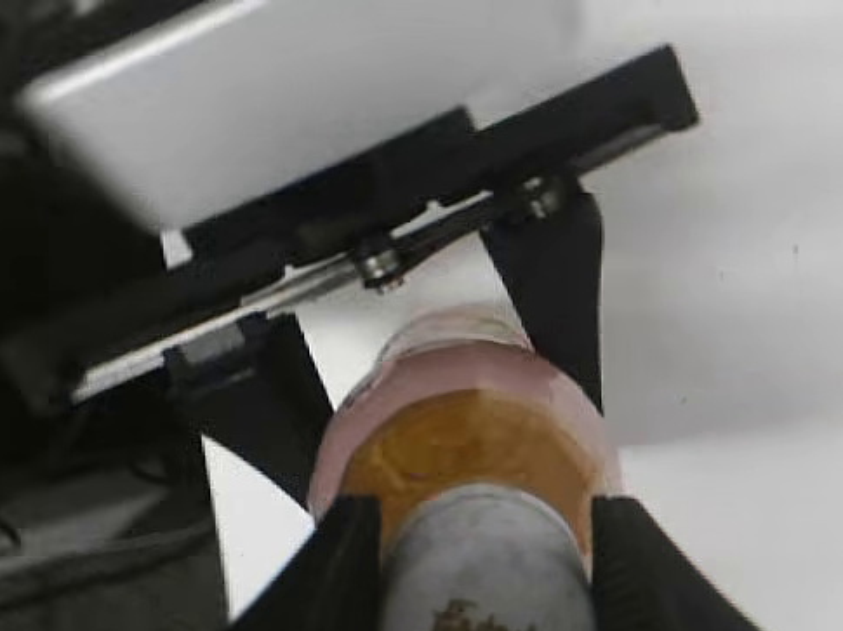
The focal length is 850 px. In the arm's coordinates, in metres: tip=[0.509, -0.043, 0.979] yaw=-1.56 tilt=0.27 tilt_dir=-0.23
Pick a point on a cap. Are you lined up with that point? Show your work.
Cap: pixel (485, 609)
Going straight down, the gripper lands at: (489, 564)
Gap right in the picture ≈ -0.002 m
Gap up in the picture ≈ 0.002 m
Picture right, in the arm's axes = (cos(yaw), sin(yaw)) = (cos(-1.56), sin(-1.56)) = (0.011, -1.000)
Picture up, in the arm's axes = (-sin(yaw), cos(yaw)) = (1.000, 0.011)
Move = gap right · picture right + gap up · picture up = -0.002 · (0.011, -1.000) + 0.002 · (1.000, 0.011) = (0.002, 0.002) m
Goal = tip + move = (0.509, -0.043) + (0.002, 0.002) = (0.511, -0.041) m
Distance to move = √(0.002² + 0.002²) = 0.003 m
Lined up (within 0.02 m)? 0.003 < 0.02, so yes
